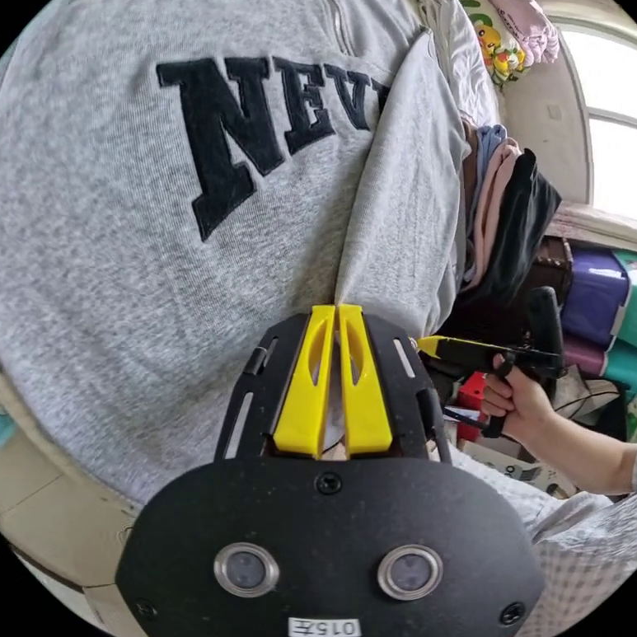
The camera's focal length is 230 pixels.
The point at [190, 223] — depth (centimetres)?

It's 9.7 cm away.

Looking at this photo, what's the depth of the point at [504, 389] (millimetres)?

190 mm from the camera.

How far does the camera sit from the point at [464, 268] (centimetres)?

The depth is 37.3 cm.

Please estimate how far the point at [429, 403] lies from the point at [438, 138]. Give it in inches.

Straight line: 11.9 in.

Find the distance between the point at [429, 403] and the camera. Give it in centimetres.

The depth is 6.9 cm.

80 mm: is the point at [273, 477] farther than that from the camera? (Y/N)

N.

